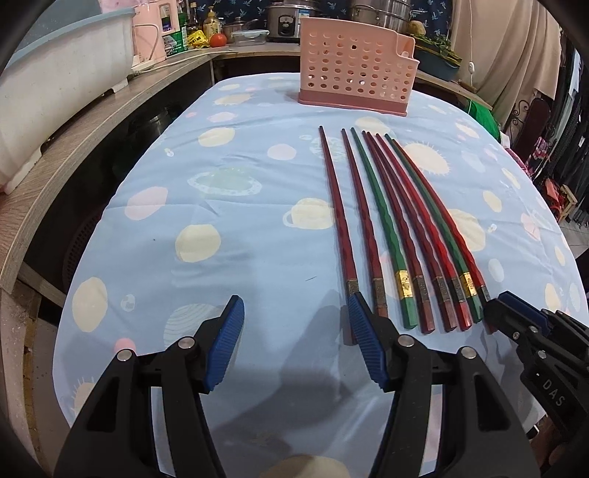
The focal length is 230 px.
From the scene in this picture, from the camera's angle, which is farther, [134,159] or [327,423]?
[134,159]

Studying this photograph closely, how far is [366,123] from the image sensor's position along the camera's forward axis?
270 mm

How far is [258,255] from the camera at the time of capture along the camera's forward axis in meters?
0.149

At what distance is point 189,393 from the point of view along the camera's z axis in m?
0.050

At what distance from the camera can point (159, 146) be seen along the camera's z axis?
234 millimetres

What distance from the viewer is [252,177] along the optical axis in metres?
0.195

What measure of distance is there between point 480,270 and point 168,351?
21.9cm

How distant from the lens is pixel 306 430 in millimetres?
87

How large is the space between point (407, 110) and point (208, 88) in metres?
0.627

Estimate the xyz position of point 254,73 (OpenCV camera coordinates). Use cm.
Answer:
(-14.9, -60.5, 66.1)

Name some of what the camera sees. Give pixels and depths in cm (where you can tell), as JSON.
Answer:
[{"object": "wooden counter", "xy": [74, 147]}, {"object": "blue patterned tablecloth", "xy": [239, 221], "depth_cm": 16.6}, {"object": "white-and-teal dish tub", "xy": [63, 66]}, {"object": "pink perforated utensil holder", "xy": [353, 70], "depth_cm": 25.5}]

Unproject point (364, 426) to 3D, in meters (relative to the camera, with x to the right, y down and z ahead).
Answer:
(0.038, 0.102, 0.087)

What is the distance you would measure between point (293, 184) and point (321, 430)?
181 mm

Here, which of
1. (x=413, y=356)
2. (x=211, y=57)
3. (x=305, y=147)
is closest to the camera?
(x=413, y=356)

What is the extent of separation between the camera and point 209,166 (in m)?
0.206

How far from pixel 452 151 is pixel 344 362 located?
1.015 ft

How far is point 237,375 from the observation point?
0.342 feet

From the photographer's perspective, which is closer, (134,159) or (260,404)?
(260,404)
